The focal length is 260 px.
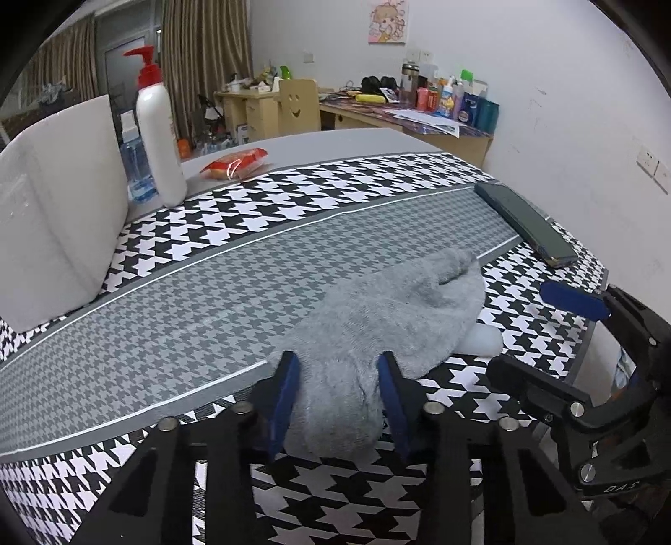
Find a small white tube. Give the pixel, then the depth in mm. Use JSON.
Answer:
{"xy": [482, 340], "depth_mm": 135}

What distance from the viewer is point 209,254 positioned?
0.614 feet

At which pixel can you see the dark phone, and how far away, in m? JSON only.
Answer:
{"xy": [526, 222], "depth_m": 0.235}

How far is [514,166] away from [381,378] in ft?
3.631

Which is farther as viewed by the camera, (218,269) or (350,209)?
(350,209)

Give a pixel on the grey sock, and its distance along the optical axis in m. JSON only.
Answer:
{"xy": [390, 319], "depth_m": 0.134}

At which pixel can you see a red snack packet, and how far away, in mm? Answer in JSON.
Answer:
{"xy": [235, 164], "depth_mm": 265}

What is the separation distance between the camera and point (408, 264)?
15.9 cm

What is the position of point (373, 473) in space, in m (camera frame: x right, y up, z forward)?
(0.016, -0.083, 0.096)

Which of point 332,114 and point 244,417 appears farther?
point 332,114

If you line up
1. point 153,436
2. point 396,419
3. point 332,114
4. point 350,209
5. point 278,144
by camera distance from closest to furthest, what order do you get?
point 153,436 < point 396,419 < point 350,209 < point 278,144 < point 332,114

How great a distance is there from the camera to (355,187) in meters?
0.271

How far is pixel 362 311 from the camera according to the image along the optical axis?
135 millimetres

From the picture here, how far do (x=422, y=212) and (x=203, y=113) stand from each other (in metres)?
3.188

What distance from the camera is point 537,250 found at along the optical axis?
0.214 m

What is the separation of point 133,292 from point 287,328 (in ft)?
0.439

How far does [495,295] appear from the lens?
17.4cm

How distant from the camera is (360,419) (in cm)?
10.3

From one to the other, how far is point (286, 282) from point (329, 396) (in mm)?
87

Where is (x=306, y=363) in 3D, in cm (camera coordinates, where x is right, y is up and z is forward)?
(-1.5, -3.5, 12.1)

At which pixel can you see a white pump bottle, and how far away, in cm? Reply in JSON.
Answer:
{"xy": [157, 138], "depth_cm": 17.8}

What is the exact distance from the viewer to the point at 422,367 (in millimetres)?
127

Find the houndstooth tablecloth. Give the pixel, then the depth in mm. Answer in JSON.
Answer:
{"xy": [210, 218], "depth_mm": 222}
